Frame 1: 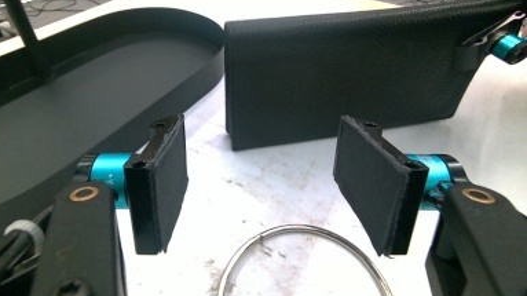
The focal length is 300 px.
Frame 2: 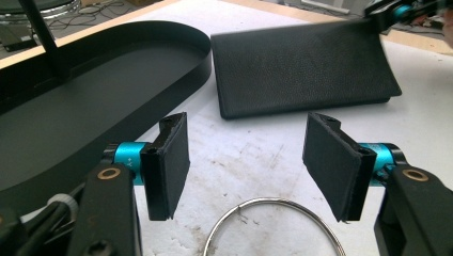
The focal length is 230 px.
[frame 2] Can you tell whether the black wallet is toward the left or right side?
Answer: Right.
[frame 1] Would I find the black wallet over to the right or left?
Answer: Right.
